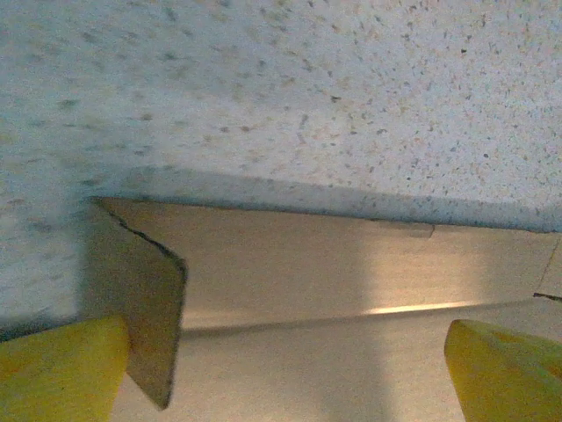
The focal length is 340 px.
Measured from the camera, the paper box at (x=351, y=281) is 17 centimetres away.
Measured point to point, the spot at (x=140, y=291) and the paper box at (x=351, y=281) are 11 centimetres apart.
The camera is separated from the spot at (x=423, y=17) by 16 centimetres.
